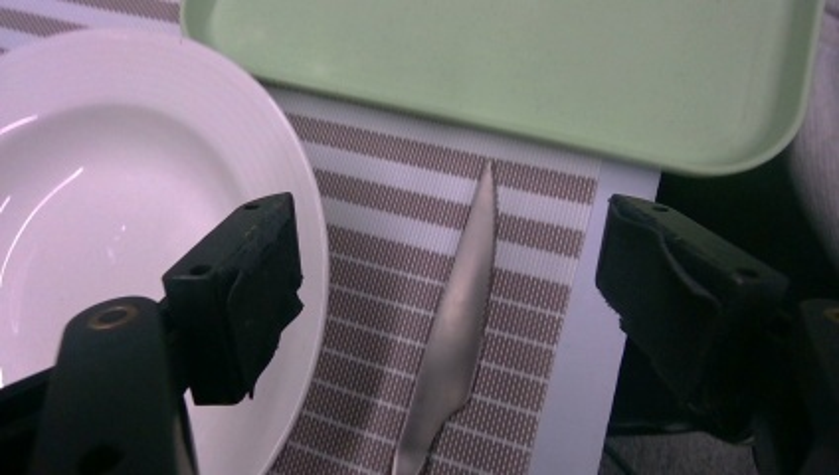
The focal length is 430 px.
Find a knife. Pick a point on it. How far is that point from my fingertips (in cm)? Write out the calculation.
Where the fingertips would meet: pixel (458, 245), depth ≈ 11.2 cm
Knife: pixel (456, 327), depth ≈ 17.1 cm
Forward = object depth - fingertip depth = 17.1 - 11.2 = 5.9 cm
Right of the fingertips ≈ 0.5 cm
Down from the fingertips ≈ 3.4 cm
Total distance = √(forward² + right² + down²) = √(5.9² + 0.5² + 3.4²) = 6.8 cm
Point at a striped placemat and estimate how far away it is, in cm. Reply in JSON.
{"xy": [396, 258], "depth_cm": 18.2}
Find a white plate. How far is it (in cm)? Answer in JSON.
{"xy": [119, 198], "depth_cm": 19.6}
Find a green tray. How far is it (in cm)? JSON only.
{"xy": [515, 80], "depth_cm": 18.8}
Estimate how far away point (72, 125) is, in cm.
19.0
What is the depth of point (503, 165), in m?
0.18
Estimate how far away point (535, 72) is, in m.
0.19
